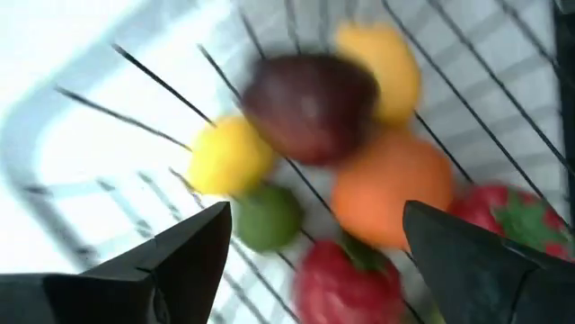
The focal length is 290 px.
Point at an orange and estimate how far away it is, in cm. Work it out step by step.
Pixel: (391, 184)
Opposite edges: (351, 234), (433, 145)
Size in pixels = sqrt((433 - 351)^2 + (234 - 145)^2) = 121 px
Physical size ≈ 8.0 cm
Depth = focal length * physical size / size in pixels = 290 * 8.0 / 121 = 19.2 cm
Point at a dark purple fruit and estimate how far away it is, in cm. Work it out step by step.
Pixel: (310, 103)
Opposite edges: (250, 82), (368, 128)
Size in pixels = sqrt((368 - 250)^2 + (128 - 82)^2) = 127 px
Physical size ≈ 7.4 cm
Depth = focal length * physical size / size in pixels = 290 * 7.4 / 127 = 16.9 cm
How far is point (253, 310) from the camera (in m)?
0.227
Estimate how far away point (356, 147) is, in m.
0.168
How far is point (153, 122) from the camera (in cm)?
22.3
